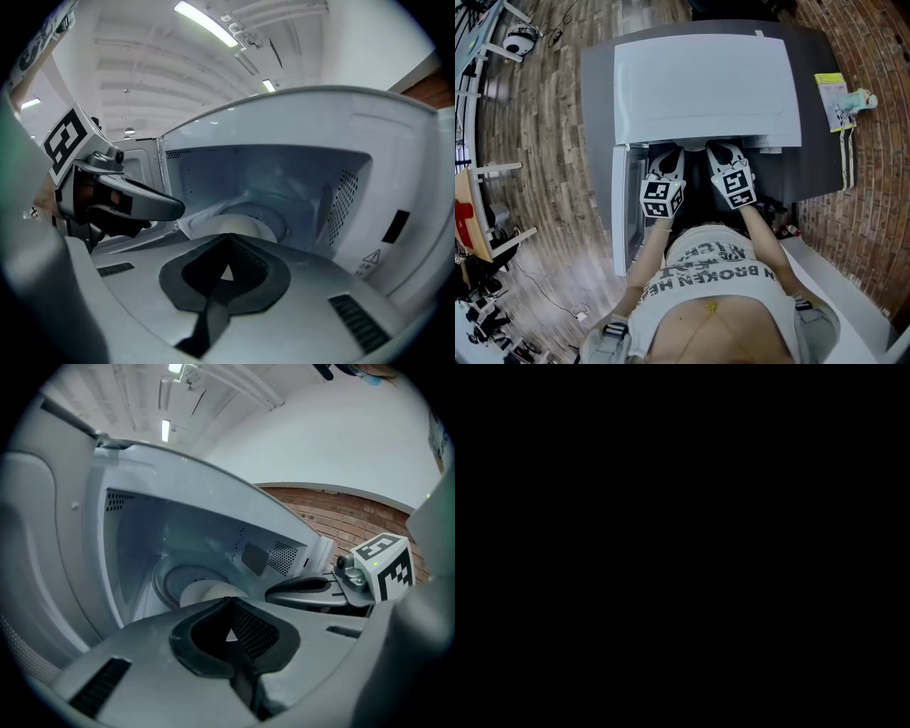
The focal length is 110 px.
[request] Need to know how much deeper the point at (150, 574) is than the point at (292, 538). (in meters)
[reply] Around 0.069 m deeper.
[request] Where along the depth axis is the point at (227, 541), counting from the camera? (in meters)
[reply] Somewhere near 0.416 m.
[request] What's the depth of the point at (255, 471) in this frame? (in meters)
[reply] I'd estimate 1.080 m.
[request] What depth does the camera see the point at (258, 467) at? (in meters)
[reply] The camera is 1.035 m from the point at (258, 467).
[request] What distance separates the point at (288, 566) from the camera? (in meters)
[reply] Close to 0.216 m.
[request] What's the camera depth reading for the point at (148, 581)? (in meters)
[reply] Roughly 0.195 m from the viewpoint.
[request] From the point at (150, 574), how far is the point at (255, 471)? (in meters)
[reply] Roughly 1.354 m in a straight line.
